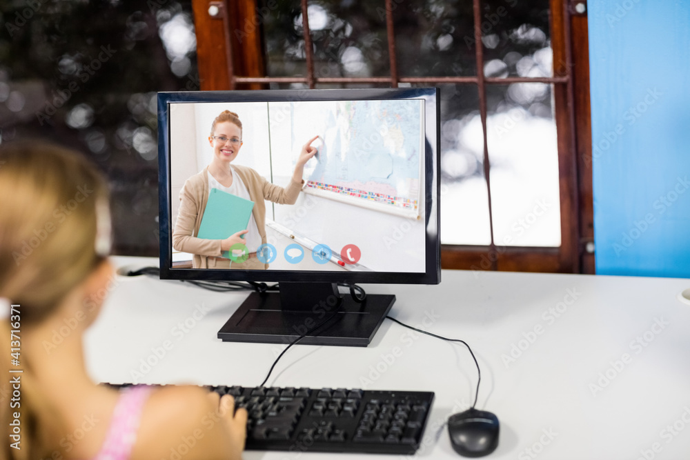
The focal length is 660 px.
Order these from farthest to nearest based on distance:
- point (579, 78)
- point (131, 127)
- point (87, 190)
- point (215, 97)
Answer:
point (131, 127), point (579, 78), point (215, 97), point (87, 190)

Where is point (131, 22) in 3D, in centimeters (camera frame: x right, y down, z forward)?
(-59, -57, 183)

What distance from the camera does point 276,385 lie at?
1072 millimetres

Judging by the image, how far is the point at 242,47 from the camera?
1729 millimetres

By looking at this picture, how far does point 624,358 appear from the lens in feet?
3.53

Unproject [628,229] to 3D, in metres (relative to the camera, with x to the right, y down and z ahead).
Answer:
(0.61, 0.00, 1.42)

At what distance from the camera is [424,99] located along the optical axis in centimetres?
118

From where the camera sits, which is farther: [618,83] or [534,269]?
[534,269]

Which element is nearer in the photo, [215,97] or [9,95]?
[215,97]

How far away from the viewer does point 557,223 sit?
163 centimetres

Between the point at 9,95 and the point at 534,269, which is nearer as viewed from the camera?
the point at 534,269

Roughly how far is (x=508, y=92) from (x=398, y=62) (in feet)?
0.92

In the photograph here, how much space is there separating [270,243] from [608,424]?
2.16 feet

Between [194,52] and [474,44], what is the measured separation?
0.75 m

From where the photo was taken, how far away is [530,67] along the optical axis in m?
1.55

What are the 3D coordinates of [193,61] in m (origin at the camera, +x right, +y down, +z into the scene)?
(-0.41, -0.46, 1.79)

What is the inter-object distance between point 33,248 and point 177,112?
23.6 inches

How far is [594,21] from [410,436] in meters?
0.96

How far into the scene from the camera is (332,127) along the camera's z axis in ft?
3.98

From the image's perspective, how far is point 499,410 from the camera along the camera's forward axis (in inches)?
37.7

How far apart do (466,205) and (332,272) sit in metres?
0.57

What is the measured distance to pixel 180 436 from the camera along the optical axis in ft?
2.53

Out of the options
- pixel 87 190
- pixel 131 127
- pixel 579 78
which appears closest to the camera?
pixel 87 190
